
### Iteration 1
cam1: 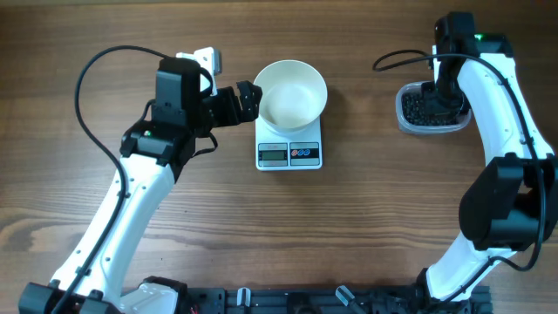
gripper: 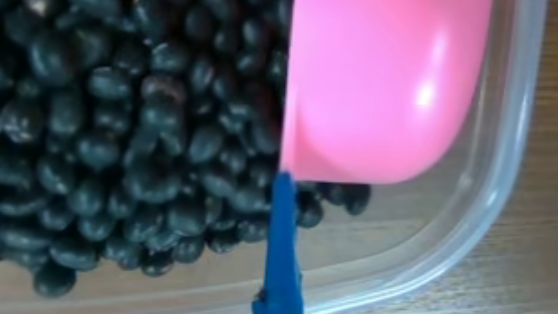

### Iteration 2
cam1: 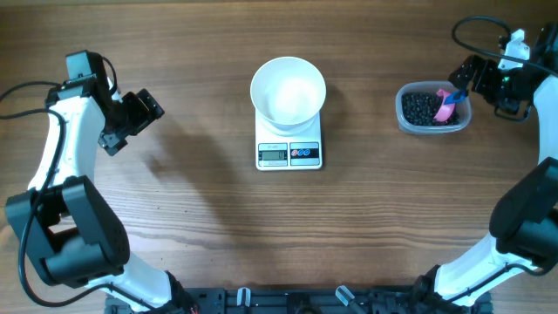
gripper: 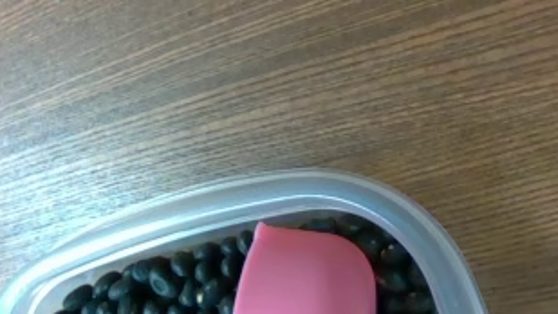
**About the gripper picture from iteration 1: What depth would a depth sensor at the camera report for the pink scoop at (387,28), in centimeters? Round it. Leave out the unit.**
11

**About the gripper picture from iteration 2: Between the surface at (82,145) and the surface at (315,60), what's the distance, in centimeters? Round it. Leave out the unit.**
12

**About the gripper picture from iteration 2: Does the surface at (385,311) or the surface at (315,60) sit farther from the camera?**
surface at (315,60)

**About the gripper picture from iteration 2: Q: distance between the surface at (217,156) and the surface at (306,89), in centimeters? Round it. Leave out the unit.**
5

